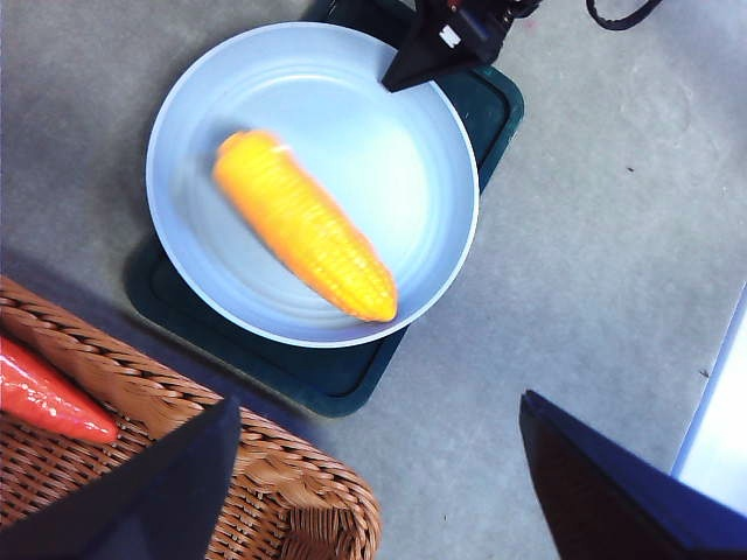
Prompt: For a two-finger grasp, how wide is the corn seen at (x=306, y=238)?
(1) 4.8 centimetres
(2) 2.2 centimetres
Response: 1

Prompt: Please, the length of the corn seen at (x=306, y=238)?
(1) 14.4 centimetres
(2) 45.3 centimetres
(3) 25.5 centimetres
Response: 1

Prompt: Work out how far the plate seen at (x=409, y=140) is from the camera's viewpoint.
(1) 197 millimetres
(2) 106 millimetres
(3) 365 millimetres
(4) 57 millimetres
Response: 3

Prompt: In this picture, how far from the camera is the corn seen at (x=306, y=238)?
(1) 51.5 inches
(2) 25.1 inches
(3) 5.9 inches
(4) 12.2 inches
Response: 4

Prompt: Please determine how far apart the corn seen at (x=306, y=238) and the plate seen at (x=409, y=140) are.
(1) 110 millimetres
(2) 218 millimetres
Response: 1

